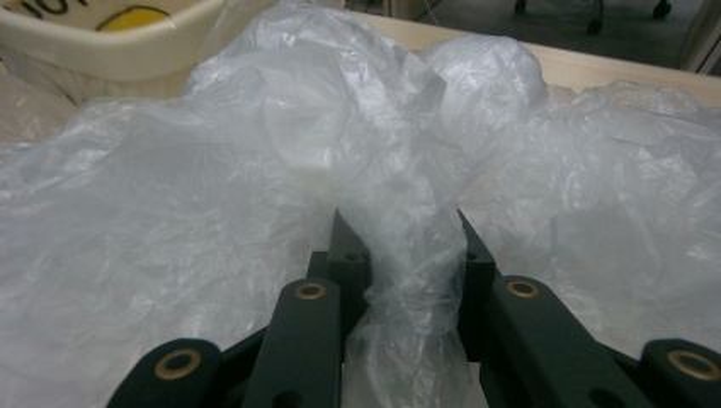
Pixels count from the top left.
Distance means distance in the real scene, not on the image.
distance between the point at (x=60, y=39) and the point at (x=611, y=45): 199.4 cm
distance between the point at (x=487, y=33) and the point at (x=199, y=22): 187.9 cm
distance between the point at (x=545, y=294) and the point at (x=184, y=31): 15.5 cm
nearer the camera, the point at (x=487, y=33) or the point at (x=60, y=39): the point at (x=60, y=39)
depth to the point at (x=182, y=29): 14.5 cm
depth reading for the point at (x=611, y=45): 159.9 cm
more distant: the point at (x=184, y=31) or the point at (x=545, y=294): the point at (x=184, y=31)
